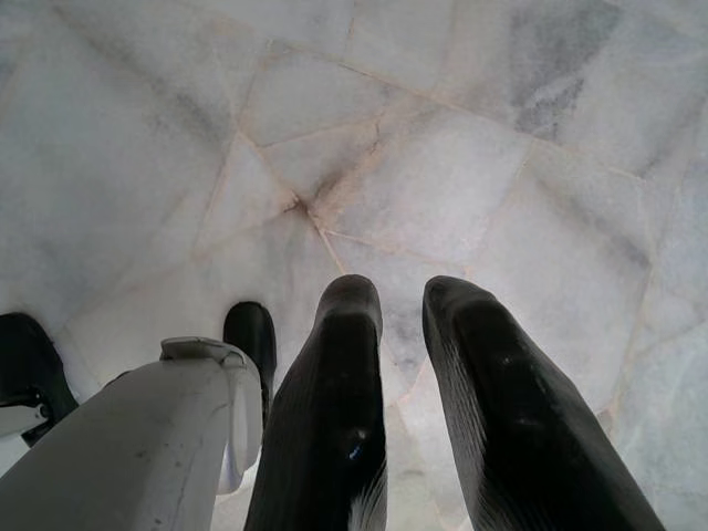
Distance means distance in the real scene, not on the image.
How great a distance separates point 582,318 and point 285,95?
55.9cm

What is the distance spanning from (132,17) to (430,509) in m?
0.82

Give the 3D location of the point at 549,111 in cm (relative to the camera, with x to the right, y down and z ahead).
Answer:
(30.1, -23.0, 68.5)

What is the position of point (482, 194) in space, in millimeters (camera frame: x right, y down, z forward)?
(194, -99, 672)

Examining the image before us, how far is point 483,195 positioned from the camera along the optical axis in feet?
2.20

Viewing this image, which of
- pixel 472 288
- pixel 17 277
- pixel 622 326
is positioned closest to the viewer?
pixel 472 288

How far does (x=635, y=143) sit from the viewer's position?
0.70 m

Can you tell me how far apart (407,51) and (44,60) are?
0.50 metres

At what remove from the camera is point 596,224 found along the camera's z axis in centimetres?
69.1

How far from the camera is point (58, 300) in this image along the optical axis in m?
0.61

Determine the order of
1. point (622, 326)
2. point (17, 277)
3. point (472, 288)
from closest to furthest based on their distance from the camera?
point (472, 288) < point (17, 277) < point (622, 326)

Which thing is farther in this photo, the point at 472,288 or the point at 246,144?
the point at 246,144

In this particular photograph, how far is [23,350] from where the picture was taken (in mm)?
572

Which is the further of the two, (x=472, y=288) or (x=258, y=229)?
(x=258, y=229)

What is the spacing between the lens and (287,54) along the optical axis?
64.2cm

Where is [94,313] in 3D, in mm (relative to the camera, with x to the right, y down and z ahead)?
(-361, 75, 617)

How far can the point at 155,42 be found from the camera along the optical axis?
0.62 meters

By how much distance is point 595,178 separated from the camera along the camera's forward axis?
0.69m

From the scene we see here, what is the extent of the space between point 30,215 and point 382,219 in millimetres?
488

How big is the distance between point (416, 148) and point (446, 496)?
1.709ft

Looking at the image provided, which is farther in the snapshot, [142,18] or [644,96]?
[644,96]

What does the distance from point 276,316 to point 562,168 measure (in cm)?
49.0

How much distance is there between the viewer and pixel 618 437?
694 mm
